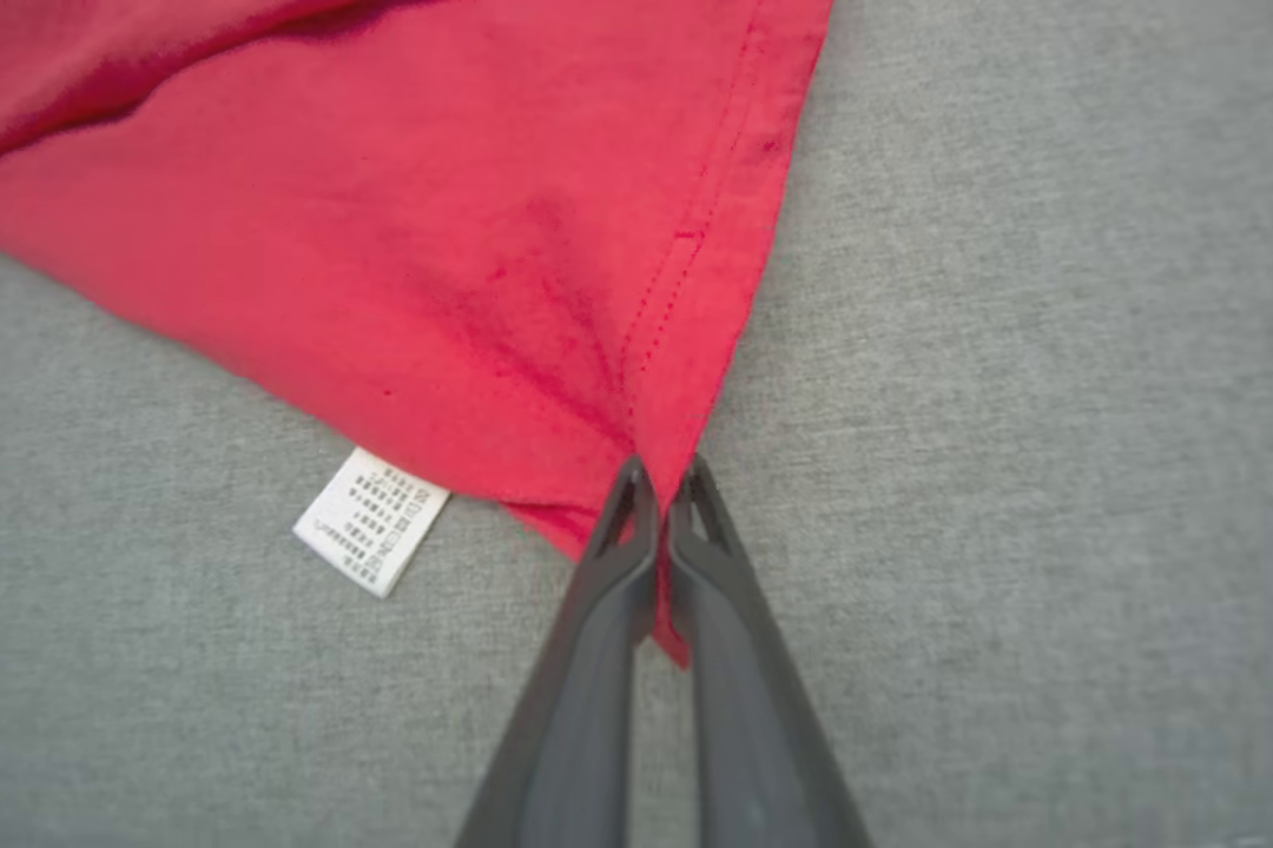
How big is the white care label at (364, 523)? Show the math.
Real size ≈ 2.3 cm
Edge pixels: (336, 568), (399, 470)
Size in the image = √((399 - 336)² + (568 - 470)²) = 117 px
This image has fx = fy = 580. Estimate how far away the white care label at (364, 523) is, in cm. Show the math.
Distance from the camera = focal length × real size / size in the image = 580 × 2.3 / 117 = 11.4 cm
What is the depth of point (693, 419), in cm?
10.3
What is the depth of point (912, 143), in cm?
12.8
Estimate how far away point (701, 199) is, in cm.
12.7
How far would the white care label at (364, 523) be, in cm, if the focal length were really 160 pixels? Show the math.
Distance from the camera = focal length × real size / size in the image = 160 × 2.3 / 117 = 3.1 cm
